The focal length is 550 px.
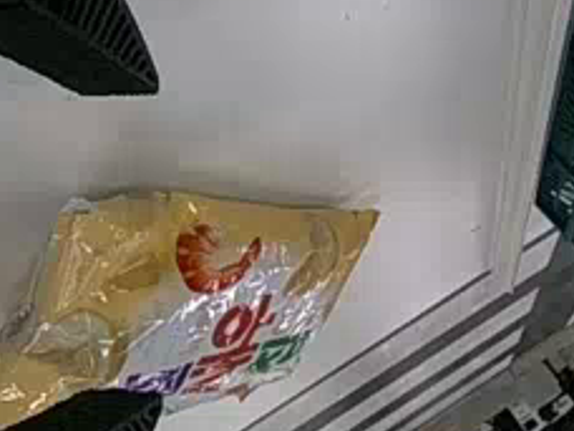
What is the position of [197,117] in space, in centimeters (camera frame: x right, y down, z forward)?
(-4.3, -4.9, 28.4)

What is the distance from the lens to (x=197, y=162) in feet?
1.010

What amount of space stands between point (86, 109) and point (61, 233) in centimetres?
5.7

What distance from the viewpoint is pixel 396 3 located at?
0.942 feet

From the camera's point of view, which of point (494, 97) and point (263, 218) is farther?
point (494, 97)

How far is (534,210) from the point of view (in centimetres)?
61.7

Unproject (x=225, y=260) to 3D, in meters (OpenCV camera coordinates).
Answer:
(-0.031, 0.024, 0.292)

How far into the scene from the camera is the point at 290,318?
0.356 metres

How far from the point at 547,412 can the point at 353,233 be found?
29.713ft

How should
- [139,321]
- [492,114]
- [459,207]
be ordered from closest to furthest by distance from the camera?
[139,321], [492,114], [459,207]

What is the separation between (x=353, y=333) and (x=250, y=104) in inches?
14.94

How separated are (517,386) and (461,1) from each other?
688.3 cm

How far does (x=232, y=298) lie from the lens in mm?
304

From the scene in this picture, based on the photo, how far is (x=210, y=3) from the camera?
9.54 inches

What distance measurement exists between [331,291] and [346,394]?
336.8 centimetres

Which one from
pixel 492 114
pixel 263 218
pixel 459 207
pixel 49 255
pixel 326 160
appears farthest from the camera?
pixel 459 207

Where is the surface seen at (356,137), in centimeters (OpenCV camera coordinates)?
(4.6, -5.0, 35.4)

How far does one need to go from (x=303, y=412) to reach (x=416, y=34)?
3318 mm

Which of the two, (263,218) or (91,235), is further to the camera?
(263,218)

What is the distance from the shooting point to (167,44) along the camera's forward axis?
24.8cm

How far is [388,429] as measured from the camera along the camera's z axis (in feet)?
16.850

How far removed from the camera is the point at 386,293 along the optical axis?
567 mm

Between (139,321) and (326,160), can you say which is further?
(326,160)
